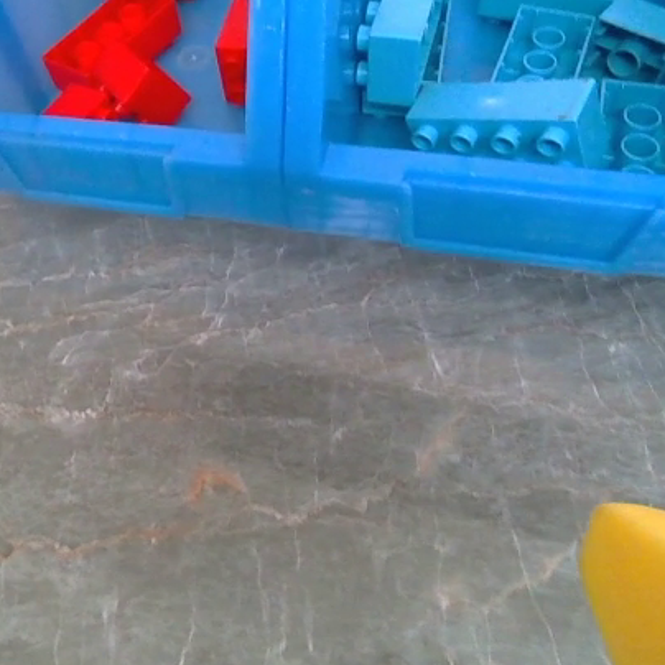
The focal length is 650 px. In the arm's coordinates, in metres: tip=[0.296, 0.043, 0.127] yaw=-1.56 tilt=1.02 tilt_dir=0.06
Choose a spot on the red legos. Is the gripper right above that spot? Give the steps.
Red legos: pixel (129, 38)
Spot straight below the gripper: (297, 620)
Gap right in the picture ≈ -0.069 m
Gap up in the picture ≈ 0.243 m
Picture right, in the arm's axes = (cos(yaw), sin(yaw)) = (cos(-1.56), sin(-1.56)) = (0.011, -1.000)
Picture up, in the arm's axes = (-sin(yaw), cos(yaw)) = (1.000, 0.011)
Move = gap right · picture right + gap up · picture up = -0.069 · (0.011, -1.000) + 0.243 · (1.000, 0.011) = (0.242, 0.072) m
New position = tip + move = (0.296, 0.043) + (0.242, 0.072) = (0.538, 0.115) m
Length of the move = √(0.242² + 0.072²) = 0.252 m
Lined up (within 0.02 m)? 0.252 ≥ 0.02, so no
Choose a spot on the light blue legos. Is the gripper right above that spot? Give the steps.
Light blue legos: pixel (507, 120)
Spot straight below the gripper: (297, 620)
Gap right in the picture ≈ 0.080 m
Gap up in the picture ≈ 0.148 m
Picture right, in the arm's axes = (cos(yaw), sin(yaw)) = (cos(-1.56), sin(-1.56)) = (0.011, -1.000)
Picture up, in the arm's axes = (-sin(yaw), cos(yaw)) = (1.000, 0.011)
Move = gap right · picture right + gap up · picture up = 0.080 · (0.011, -1.000) + 0.148 · (1.000, 0.011) = (0.149, -0.078) m
New position = tip + move = (0.296, 0.043) + (0.149, -0.078) = (0.445, -0.035) m
Length of the move = √(0.149² + (-0.078)²) = 0.168 m
Lined up (within 0.02 m)? 0.168 ≥ 0.02, so no
